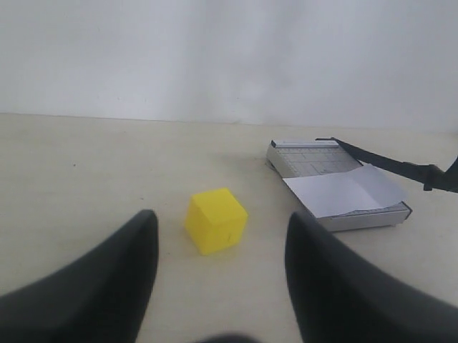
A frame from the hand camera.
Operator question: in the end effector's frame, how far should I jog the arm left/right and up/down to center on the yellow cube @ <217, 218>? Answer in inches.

left by 0.2 inches / down by 6.6 inches

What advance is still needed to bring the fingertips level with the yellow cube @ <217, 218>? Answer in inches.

11.7 inches

